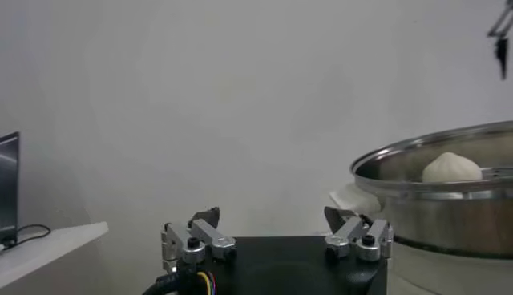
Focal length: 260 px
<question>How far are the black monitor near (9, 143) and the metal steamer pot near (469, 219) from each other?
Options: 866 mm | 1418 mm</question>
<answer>866 mm</answer>
